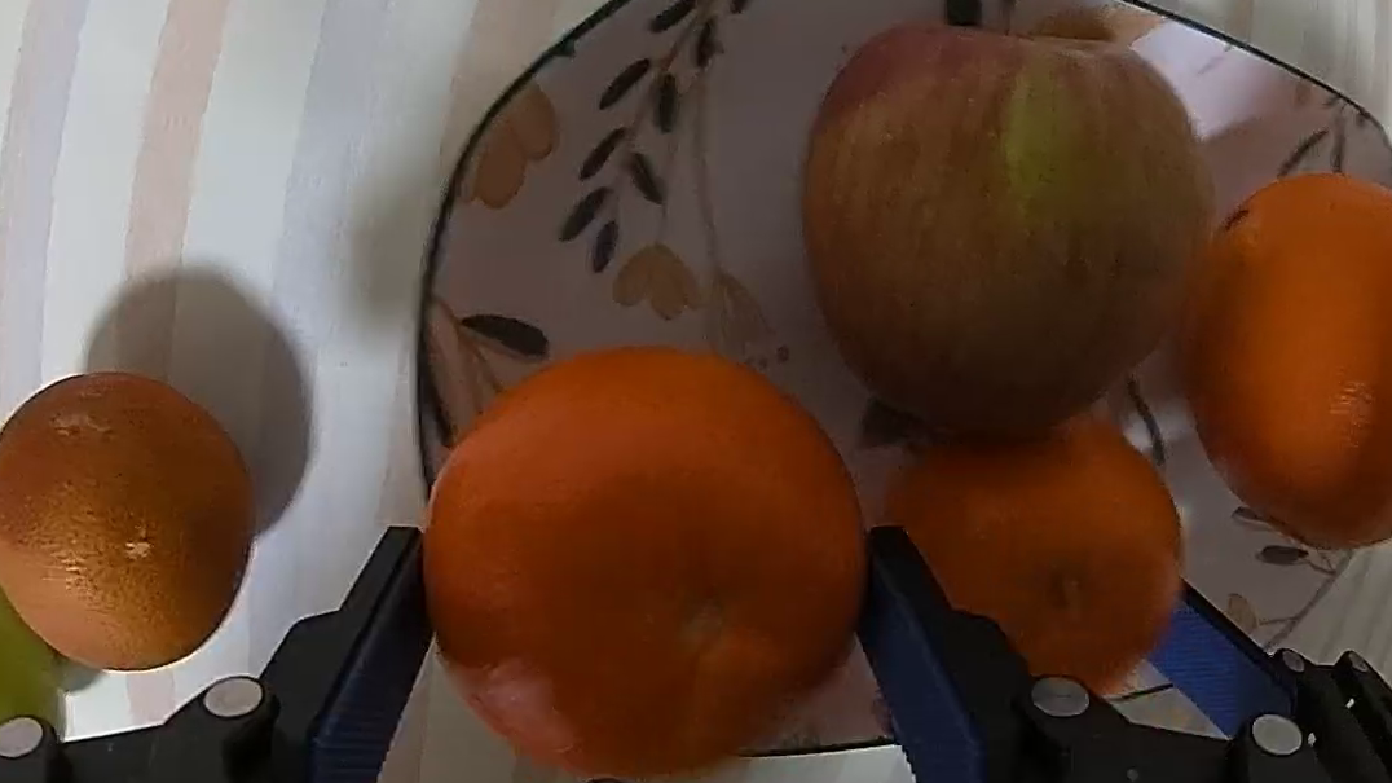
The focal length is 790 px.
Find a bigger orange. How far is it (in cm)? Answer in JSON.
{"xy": [646, 535], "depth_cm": 8.8}
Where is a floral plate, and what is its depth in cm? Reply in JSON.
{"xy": [624, 202], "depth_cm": 13.7}
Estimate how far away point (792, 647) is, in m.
0.091
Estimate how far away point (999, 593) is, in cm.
11.8
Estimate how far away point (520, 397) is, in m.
0.101
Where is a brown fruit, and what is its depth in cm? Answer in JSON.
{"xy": [114, 493], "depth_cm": 10.4}
